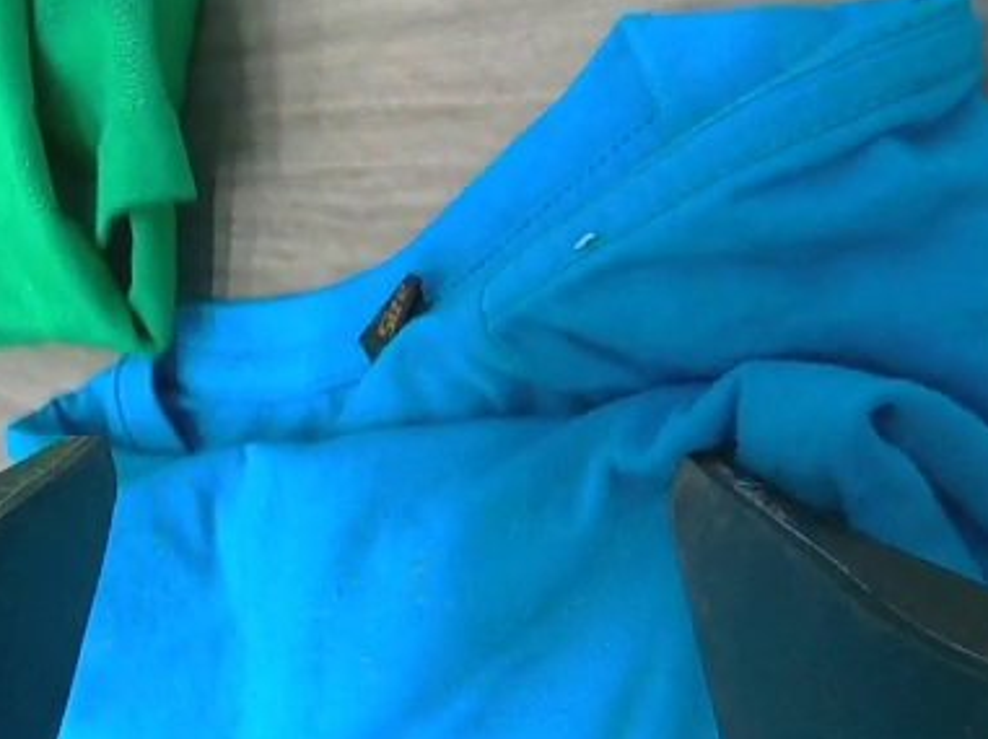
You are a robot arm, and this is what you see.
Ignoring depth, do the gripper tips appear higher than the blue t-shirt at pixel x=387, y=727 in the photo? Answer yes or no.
Yes
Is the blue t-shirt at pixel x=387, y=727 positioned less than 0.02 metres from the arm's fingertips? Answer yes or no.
No
